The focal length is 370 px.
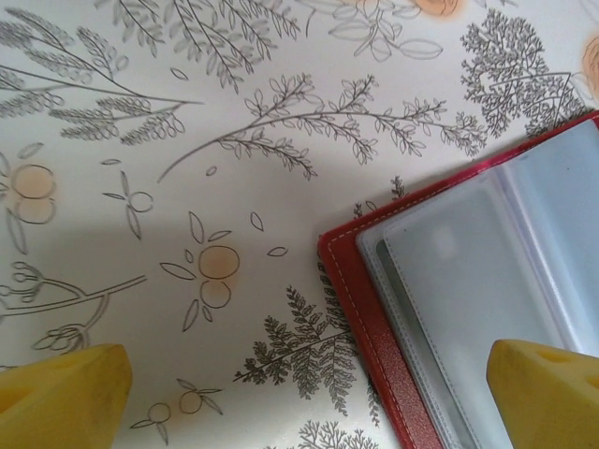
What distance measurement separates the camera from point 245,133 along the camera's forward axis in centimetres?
12.4

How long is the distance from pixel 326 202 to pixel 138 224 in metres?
0.062

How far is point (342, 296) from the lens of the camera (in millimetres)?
122

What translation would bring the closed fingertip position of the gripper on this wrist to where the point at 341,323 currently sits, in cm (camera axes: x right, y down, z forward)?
(1.2, 0.0, 3.4)

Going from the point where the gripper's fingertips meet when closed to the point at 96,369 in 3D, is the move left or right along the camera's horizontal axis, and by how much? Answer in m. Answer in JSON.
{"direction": "left", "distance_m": 0.048}

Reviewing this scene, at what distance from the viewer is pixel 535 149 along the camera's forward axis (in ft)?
0.488

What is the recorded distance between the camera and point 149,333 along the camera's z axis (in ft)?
0.359

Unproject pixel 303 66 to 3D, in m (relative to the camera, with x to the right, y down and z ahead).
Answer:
(0.000, -0.058, 0.133)

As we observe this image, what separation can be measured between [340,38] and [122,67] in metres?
0.078

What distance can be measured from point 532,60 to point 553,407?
15.7 centimetres

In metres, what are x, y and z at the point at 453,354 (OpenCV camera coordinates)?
(0.053, 0.045, 0.127)

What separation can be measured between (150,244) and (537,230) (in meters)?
0.147

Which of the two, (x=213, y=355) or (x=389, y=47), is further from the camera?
(x=389, y=47)

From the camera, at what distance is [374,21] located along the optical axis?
143 mm

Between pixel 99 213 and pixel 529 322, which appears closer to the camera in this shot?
pixel 99 213

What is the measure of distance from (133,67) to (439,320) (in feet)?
0.432

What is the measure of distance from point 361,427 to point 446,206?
0.270 ft

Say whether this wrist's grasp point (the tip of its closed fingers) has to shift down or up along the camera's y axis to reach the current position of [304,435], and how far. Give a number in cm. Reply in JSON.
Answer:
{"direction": "down", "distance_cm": 3.5}

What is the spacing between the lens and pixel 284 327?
12.1 cm

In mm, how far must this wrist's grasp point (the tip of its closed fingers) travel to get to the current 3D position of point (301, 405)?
37

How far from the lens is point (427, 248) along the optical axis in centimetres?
12.5

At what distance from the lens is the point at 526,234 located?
0.144 metres

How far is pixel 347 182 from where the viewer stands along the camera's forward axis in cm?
13.3

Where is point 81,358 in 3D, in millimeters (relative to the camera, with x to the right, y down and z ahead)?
(-50, 30, 81)
